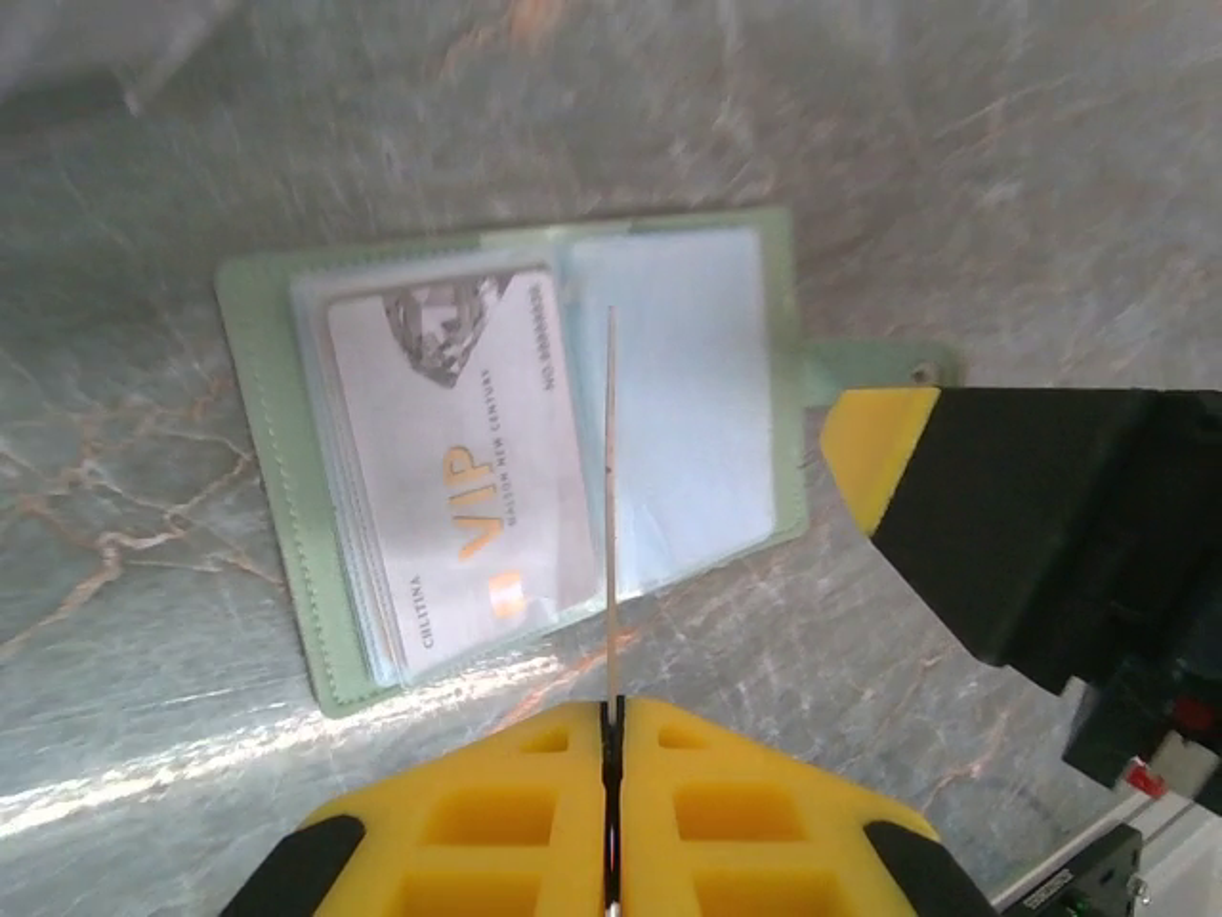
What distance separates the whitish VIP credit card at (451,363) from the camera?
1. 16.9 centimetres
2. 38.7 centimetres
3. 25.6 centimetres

1.

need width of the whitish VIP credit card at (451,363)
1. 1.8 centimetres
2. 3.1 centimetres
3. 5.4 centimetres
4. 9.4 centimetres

3.

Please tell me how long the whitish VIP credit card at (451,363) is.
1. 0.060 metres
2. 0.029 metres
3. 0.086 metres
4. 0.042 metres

3.

